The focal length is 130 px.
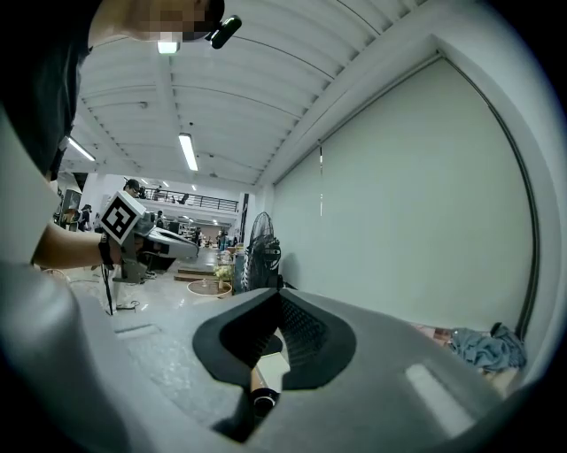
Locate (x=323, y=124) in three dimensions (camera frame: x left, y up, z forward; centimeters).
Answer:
(-46.3, 110.8, 123.8)

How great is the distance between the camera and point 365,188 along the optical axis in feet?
3.12

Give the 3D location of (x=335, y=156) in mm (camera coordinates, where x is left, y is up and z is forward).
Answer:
(-563, 723, 1265)

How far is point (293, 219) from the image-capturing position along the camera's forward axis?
6.366 ft

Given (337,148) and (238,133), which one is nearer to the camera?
(337,148)

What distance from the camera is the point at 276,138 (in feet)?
6.17

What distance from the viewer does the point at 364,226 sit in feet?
3.09

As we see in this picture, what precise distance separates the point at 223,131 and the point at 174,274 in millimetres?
3144

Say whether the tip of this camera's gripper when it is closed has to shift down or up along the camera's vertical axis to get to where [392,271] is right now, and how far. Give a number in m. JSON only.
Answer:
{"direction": "down", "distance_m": 0.251}

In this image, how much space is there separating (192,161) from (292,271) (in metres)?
2.83

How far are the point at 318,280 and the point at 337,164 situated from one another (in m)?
1.23

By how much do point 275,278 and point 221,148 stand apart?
2395mm

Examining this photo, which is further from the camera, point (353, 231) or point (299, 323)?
point (353, 231)

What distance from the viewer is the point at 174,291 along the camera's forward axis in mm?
1899

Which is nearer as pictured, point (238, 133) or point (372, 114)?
point (372, 114)

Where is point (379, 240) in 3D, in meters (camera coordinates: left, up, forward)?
(-0.690, -0.108, 0.822)

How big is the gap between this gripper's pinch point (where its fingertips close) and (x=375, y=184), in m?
1.11

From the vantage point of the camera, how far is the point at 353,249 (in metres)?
1.01

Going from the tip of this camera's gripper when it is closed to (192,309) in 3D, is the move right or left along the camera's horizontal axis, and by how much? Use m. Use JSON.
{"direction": "left", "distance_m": 0.047}

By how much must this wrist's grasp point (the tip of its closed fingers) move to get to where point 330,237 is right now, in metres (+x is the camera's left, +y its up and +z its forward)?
(-0.481, -0.071, 1.164)

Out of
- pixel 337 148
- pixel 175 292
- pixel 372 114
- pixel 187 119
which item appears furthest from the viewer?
pixel 175 292

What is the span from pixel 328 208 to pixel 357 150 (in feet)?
2.02

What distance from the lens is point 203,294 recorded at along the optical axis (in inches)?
60.00

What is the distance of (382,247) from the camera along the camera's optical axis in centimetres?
79.8

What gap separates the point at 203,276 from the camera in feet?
9.54

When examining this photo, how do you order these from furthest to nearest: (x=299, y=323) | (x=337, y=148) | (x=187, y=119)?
(x=187, y=119) → (x=337, y=148) → (x=299, y=323)

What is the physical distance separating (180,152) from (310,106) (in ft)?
8.70
